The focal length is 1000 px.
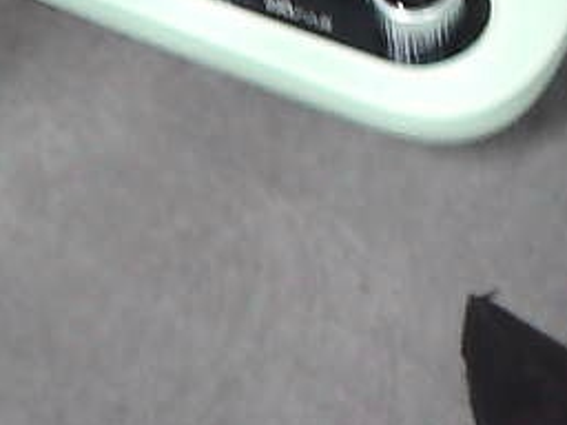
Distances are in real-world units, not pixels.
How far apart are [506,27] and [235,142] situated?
4.89 inches

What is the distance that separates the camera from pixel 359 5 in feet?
1.258

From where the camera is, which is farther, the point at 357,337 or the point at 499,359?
the point at 357,337

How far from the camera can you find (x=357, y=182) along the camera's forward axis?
16.43 inches

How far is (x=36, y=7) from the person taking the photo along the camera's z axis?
484mm

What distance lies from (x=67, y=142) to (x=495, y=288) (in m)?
0.194

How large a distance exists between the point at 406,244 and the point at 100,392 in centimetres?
13.3

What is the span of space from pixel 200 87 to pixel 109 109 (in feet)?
0.143

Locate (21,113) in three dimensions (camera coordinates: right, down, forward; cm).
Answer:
(-12.3, -4.6, 45.9)

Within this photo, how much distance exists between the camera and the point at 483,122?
37.0 cm

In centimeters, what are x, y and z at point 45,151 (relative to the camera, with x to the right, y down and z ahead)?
(-10.9, -2.7, 44.8)

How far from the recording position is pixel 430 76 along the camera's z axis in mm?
369

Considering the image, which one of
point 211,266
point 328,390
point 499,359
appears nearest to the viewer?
point 499,359

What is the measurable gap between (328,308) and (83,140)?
13.7 centimetres

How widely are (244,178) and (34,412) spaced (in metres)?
0.128

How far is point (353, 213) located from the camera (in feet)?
1.352

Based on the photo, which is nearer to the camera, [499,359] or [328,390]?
[499,359]

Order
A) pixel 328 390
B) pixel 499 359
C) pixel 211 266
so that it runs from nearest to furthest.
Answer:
pixel 499 359
pixel 328 390
pixel 211 266

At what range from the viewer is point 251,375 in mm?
391

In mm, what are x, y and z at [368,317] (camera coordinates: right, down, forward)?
(32, 39, 394)

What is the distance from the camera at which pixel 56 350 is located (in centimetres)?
40.8

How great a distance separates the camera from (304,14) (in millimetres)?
387
